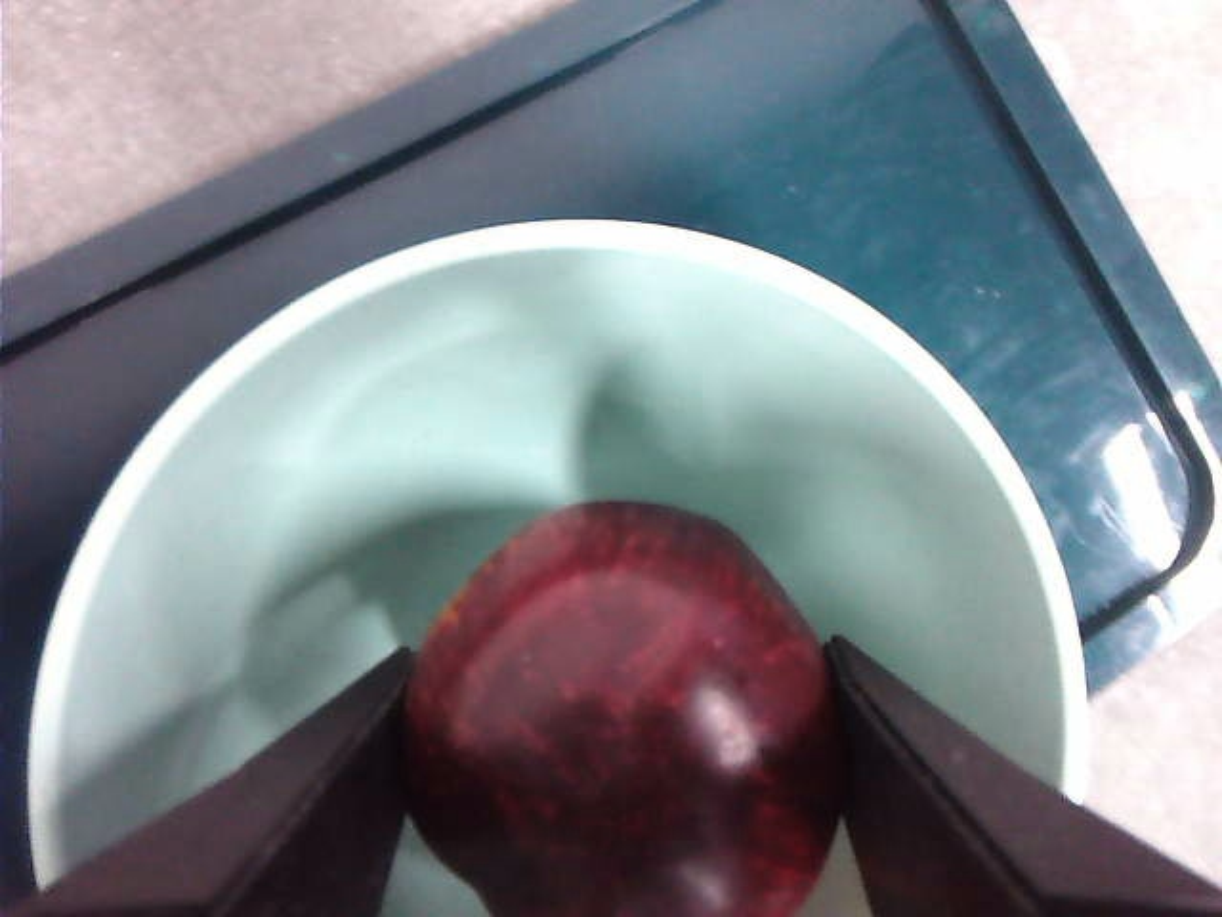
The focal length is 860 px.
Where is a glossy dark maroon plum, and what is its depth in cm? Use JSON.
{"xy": [625, 753], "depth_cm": 8.8}
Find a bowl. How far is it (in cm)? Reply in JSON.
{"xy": [482, 381], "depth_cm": 13.5}
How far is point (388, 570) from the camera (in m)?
0.152
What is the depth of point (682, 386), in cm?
14.0
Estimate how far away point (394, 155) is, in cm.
15.7
